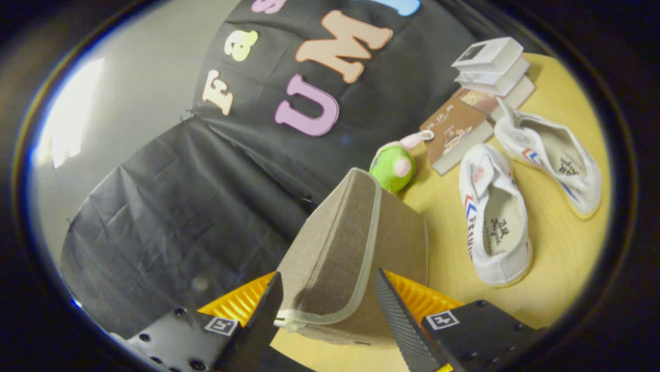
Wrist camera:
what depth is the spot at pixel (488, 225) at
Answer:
Maybe 0.176 m.
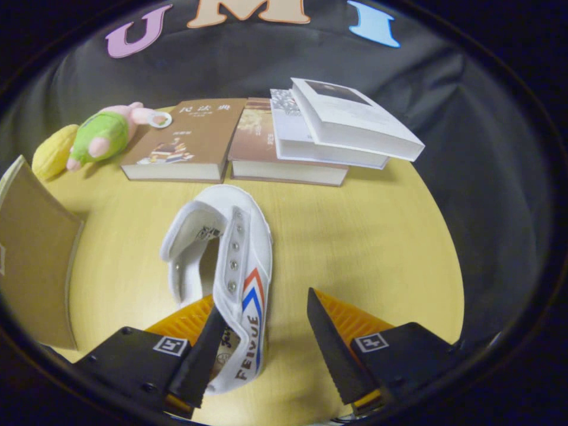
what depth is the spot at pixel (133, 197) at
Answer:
Maybe 0.231 m.
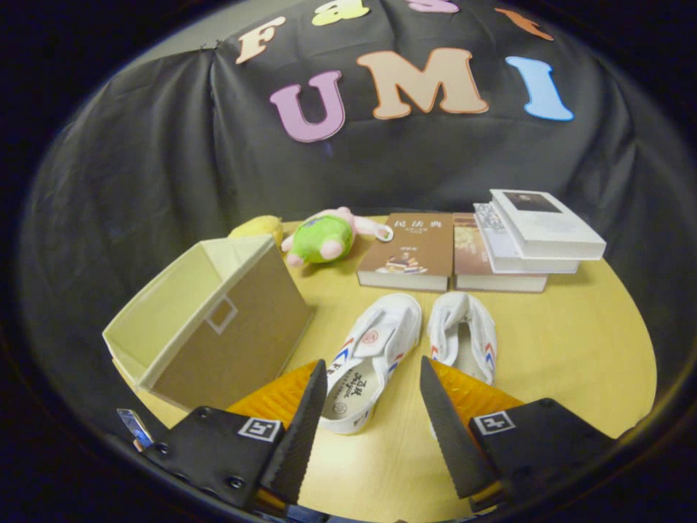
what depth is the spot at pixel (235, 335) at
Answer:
Maybe 0.239 m.
